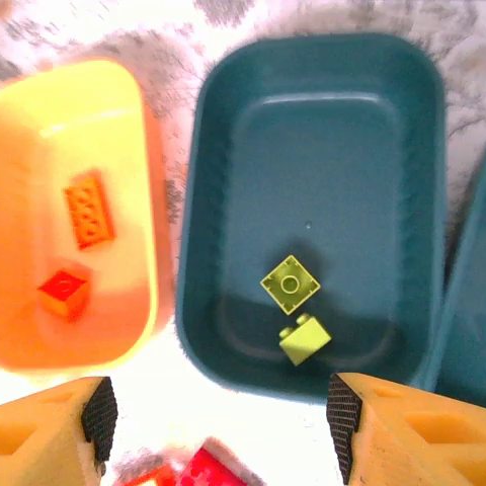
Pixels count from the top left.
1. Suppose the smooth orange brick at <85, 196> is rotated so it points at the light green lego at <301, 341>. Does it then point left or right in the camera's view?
Right.
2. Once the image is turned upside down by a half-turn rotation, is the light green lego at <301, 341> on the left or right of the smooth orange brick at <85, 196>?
Left.
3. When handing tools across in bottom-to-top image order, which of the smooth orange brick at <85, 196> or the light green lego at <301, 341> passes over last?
The smooth orange brick.
